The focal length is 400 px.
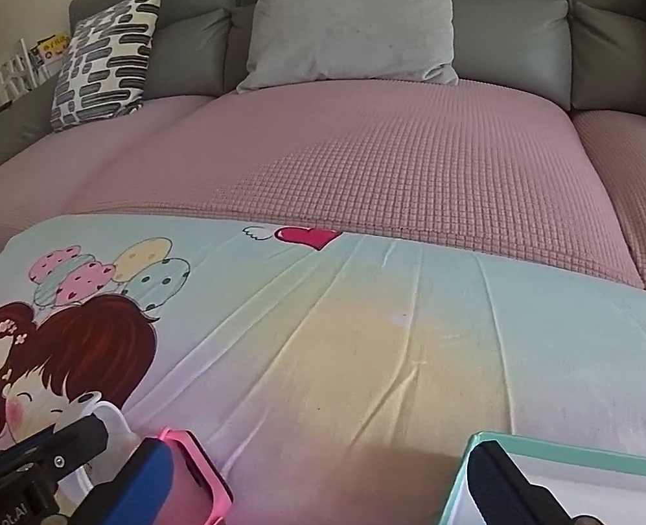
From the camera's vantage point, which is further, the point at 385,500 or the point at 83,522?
the point at 385,500

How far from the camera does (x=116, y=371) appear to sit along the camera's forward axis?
0.23m

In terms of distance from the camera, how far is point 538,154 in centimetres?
41.0

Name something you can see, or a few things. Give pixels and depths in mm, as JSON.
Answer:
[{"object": "cartoon-print sheet", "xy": [374, 366], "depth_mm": 211}, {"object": "pink watch", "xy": [196, 499], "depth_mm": 154}, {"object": "teal-rimmed box", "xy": [634, 460], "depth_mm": 117}]

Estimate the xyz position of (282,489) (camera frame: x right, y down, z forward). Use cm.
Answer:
(-1.9, 10.7, 16.6)

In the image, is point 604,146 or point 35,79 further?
point 35,79

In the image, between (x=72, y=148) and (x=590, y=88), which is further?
(x=72, y=148)

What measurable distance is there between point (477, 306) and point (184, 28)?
1027 mm

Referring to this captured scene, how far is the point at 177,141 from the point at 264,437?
518 mm

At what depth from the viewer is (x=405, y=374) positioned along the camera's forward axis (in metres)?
0.20

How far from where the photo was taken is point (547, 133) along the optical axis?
0.47 metres

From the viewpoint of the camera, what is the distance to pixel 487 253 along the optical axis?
0.973ft

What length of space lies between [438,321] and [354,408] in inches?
2.96

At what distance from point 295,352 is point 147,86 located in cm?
98.8

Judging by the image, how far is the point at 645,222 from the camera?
0.33 meters

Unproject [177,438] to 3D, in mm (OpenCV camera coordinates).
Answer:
(-71, 82, 169)

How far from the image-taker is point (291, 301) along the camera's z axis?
259 mm

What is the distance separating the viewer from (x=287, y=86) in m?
0.67
